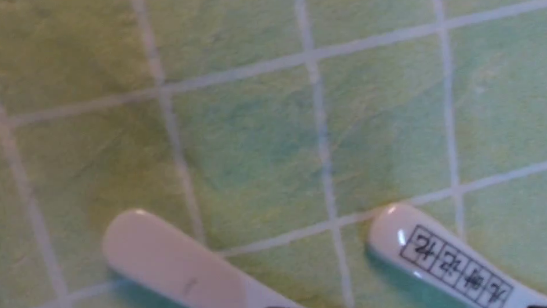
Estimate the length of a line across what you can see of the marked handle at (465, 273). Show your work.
Actual size: about 1.5 cm
Opposite edges: (452, 296), (478, 254)
Size in the image = sqrt((478 - 452)^2 + (296 - 254)^2) = 49 px
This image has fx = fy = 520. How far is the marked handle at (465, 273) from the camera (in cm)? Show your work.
Distance from the camera = focal length * actual size / size in the image = 520 * 1.5 / 49 = 15.9 cm
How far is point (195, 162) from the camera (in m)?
0.14
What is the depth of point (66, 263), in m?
0.14
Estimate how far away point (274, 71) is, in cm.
13.9
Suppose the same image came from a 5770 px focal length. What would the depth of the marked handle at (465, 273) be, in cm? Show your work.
Distance from the camera = focal length * actual size / size in the image = 5770 * 1.5 / 49 = 176.6 cm
